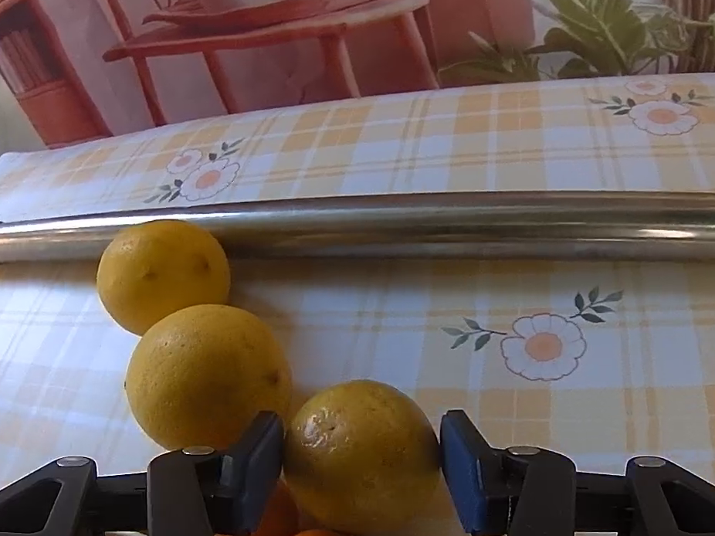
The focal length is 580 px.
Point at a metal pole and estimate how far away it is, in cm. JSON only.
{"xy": [543, 222], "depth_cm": 21.3}
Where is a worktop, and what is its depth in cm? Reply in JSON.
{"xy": [697, 368], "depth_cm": 18.1}
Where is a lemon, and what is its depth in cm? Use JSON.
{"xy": [360, 454], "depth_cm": 12.8}
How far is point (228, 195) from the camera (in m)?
0.327
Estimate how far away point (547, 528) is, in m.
0.070
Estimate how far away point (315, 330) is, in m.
0.241
